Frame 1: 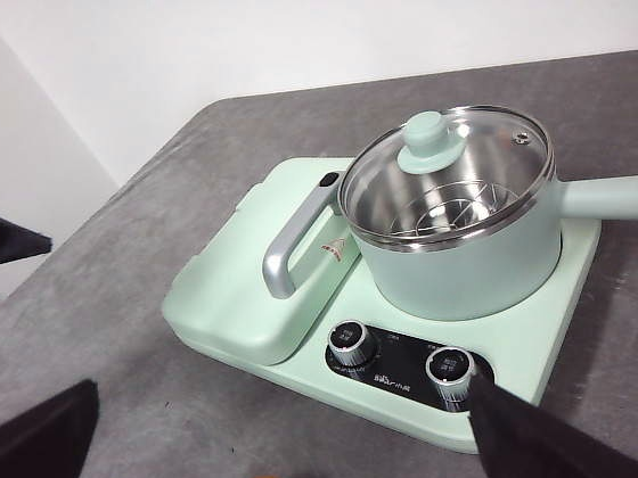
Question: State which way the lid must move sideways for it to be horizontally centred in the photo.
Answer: left

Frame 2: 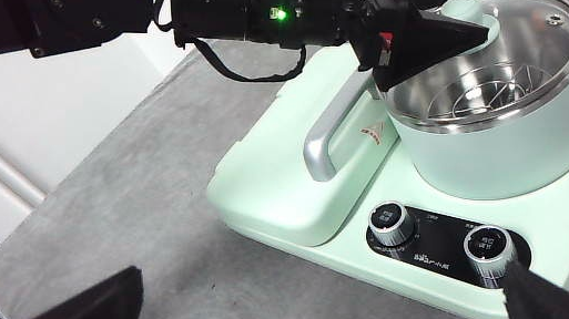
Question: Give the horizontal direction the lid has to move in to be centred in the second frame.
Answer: left

